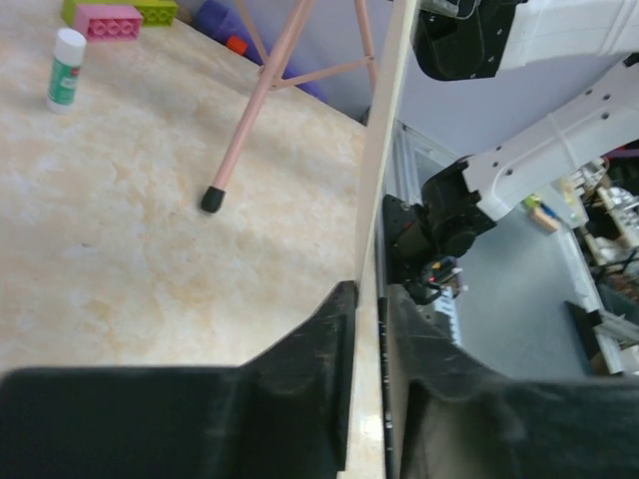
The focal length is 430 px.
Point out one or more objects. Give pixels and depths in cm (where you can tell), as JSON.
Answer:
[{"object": "glue stick", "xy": [65, 68], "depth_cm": 39.5}, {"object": "paper", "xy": [378, 150]}]

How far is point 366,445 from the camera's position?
412 millimetres

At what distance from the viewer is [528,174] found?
0.43 metres

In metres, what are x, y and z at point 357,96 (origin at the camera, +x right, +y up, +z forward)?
(0.069, 0.253, 0.757)

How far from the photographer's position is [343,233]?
556mm

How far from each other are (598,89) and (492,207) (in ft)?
0.50

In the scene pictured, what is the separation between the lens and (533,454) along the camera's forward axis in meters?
0.03

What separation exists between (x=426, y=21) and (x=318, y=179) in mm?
328

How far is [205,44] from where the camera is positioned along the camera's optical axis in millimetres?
610

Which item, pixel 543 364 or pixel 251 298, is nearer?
pixel 251 298

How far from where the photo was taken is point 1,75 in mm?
424

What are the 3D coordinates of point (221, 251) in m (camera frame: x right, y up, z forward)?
(-0.097, -0.012, 0.445)

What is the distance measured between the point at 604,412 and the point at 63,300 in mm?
385

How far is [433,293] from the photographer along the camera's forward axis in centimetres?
56.1

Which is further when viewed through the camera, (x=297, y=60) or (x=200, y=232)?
(x=297, y=60)

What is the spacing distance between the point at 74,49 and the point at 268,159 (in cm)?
22.8

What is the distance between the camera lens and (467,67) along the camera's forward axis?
0.29 metres

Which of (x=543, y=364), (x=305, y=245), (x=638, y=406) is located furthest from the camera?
(x=543, y=364)
